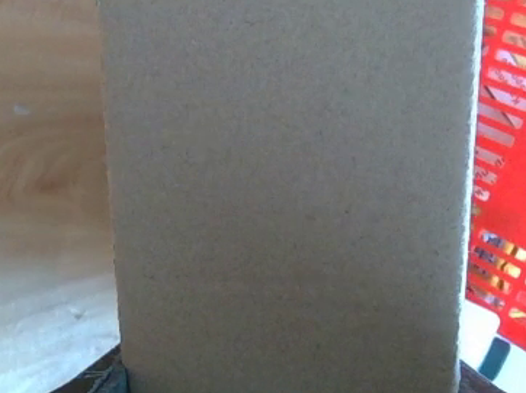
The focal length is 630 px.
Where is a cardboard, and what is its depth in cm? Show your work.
Position in the image: (294, 41)
Edge pixels: (117, 267), (464, 261)
Span in the image = sqrt((464 - 117)^2 + (267 - 261)^2) = 347 px
True span: about 5.7 cm
Depth = focal length * true span / span in the image = 630 * 5.7 / 347 = 10.3 cm
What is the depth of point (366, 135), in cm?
9.7
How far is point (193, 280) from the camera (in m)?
0.105
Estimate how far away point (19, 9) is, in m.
0.179
